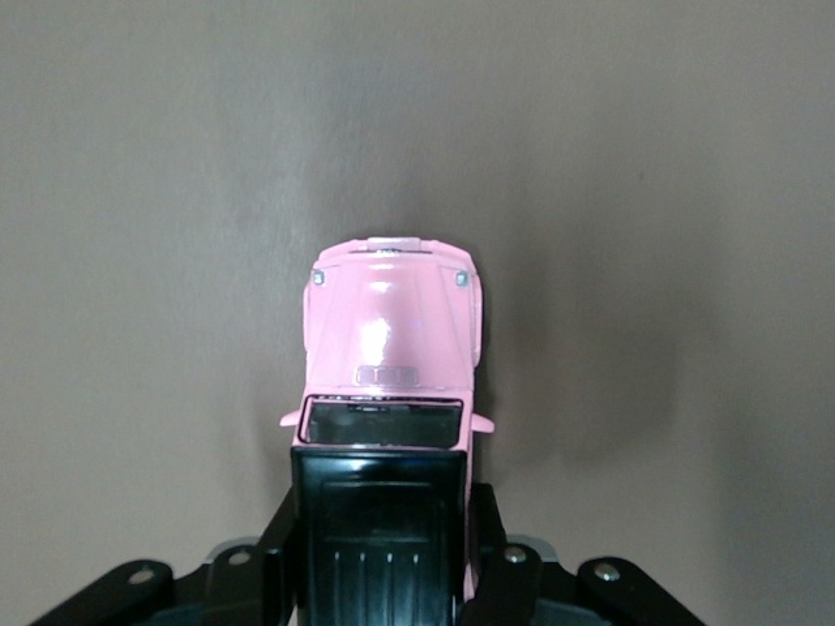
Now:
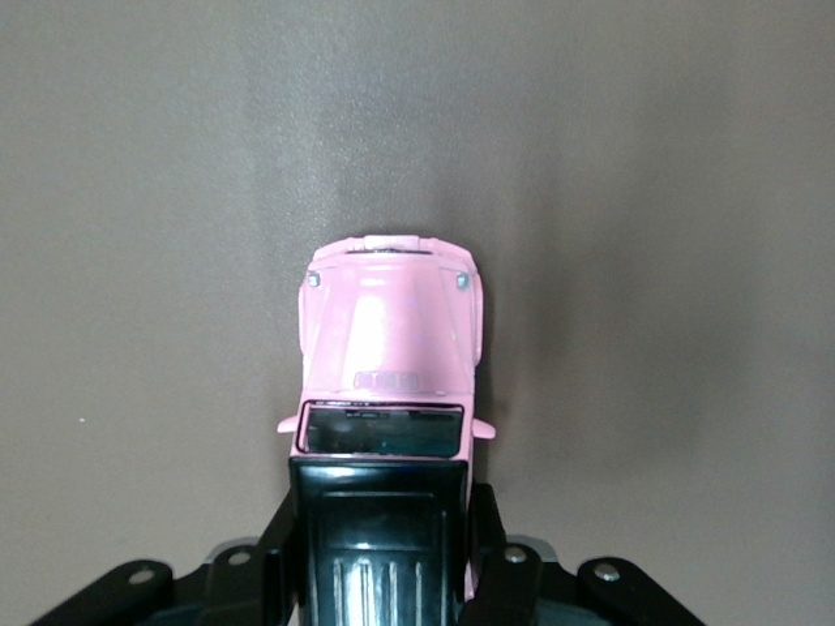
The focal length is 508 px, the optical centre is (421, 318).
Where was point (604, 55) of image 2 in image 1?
out of view
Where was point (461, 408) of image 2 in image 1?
moved
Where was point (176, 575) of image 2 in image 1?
on the gripper
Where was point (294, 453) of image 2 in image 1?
moved
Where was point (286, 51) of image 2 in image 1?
out of view
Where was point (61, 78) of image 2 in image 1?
out of view
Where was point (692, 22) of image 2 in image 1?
out of view
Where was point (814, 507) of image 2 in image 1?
out of view
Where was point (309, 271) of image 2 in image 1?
moved
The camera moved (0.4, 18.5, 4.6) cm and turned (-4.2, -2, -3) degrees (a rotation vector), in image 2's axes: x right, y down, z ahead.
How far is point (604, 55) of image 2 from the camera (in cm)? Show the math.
Match in image 1: out of view, so can't triangulate
Depth ≈ 14.1 cm
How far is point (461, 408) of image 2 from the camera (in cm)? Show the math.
Match in image 1: it moved, so can't triangulate
Depth ≈ 12.6 cm
